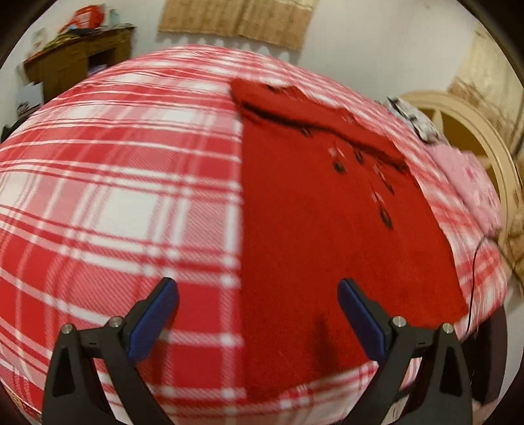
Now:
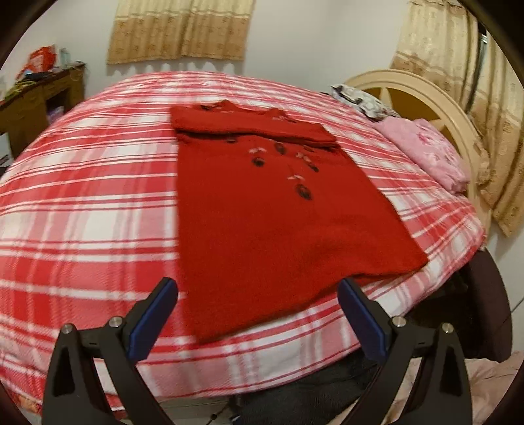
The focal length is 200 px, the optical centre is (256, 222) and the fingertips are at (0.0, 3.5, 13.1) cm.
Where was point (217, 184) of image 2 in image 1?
[297, 185]
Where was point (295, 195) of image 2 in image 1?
[377, 219]
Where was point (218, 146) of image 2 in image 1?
[292, 137]
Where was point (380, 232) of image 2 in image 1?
[440, 276]
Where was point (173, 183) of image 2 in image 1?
[236, 171]
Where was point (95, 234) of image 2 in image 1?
[119, 225]
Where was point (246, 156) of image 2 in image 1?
[324, 157]
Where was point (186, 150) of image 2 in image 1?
[254, 132]
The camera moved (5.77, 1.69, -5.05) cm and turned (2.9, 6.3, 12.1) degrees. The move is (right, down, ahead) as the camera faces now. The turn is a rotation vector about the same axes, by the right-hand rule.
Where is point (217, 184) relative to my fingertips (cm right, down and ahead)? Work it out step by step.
Same point in image 1: (297, 185)
Lens distortion: small
Corrected for the turn = (297, 185) rotated by (-2.9, -6.3, -12.1) degrees = (267, 190)
Shift in x = 267 − 217 = 50 px
Pixels from centre = 267 − 256 = 11 px
Depth = (focal length × move right − pixels from centre × move ahead) ÷ shift = (200 × 5.77 − 11 × (-5.05)) ÷ 50 = (1154 − (-55.55)) ÷ 50 = 1209.55 ÷ 50 = 24.2 cm
Right of the camera = (x − centre x) × depth ÷ focal length = (217 − 256) × 24.2 ÷ 200 = -4.7 cm
Down from the camera = (y − centre y) × depth ÷ focal length = (184 − 222) × 24.2 ÷ 200 = -4.6 cm
From the fingertips = (right, down, depth) − fingertips = (-4.7, -4.6, 24.2) − (0.0, 3.5, 13.1) = (-4.7, -8.1, 11.1) cm
Between the fingers? no
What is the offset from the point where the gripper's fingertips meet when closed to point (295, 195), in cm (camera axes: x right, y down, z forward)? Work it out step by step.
Same point in image 1: (377, 219)
Lens distortion: too large to triangulate
Depth by eye ≈ 25.1 cm
Right of the camera ≈ 5.0 cm
Down from the camera ≈ -3.5 cm
From the fingertips = (right, down, depth) − fingertips = (5.0, -3.5, 25.1) − (0.0, 3.5, 13.1) = (5.0, -7.0, 12.0) cm
Between the fingers? no
